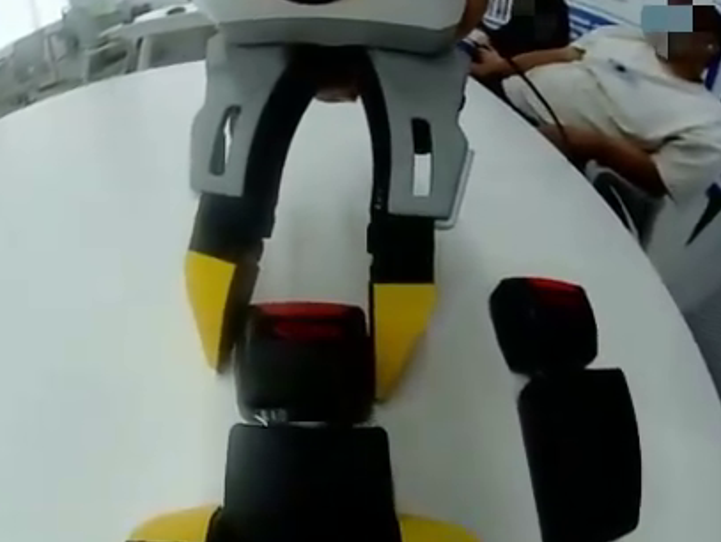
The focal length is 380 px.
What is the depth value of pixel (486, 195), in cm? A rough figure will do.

27 centimeters

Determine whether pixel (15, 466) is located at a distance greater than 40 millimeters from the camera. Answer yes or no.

yes

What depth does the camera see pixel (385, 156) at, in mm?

132 millimeters

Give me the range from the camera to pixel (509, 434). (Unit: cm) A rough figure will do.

14 centimeters

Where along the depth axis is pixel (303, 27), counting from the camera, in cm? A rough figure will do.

11 centimeters

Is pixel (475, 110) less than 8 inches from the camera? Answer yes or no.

no

